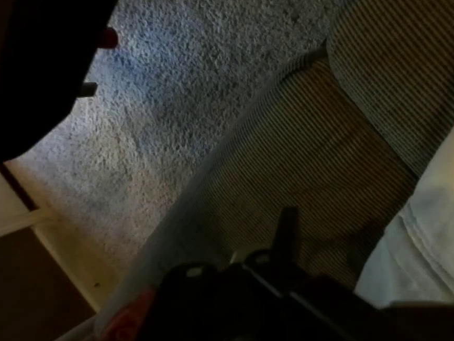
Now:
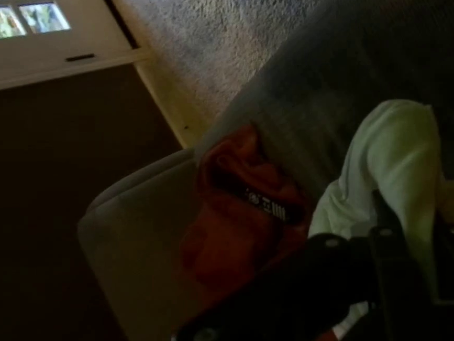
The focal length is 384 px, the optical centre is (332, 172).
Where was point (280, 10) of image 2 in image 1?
[185, 154]
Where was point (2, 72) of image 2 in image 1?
out of view
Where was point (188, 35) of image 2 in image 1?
[92, 189]
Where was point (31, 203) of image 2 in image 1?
out of view
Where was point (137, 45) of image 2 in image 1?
[35, 206]
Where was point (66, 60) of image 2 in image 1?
out of view
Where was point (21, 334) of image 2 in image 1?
out of view
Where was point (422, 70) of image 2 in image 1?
[311, 211]
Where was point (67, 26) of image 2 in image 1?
out of view
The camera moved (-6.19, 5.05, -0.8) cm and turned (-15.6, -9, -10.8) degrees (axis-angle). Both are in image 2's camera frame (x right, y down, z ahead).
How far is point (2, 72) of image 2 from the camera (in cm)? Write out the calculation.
Same point in image 1: out of view, so can't triangulate
Estimated depth ≈ 147.0 cm
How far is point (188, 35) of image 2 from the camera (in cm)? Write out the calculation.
Same point in image 1: (92, 189)
Lens distortion: small
Corrected for the turn = (92, 189) rotated by (15.6, 9, 10.8) degrees = (172, 48)
Shift in x = 172 - 188 = -16 px
Pixels from centre = 172 - 332 = -160 px
Depth = (focal length × move right - pixels from centre × move ahead) / shift = (384 × (-6.19) - (-160) × (-0.8)) / (-16) = (-2376.96 - 128) / (-16) = -2504.96 / (-16) = 156.6 cm
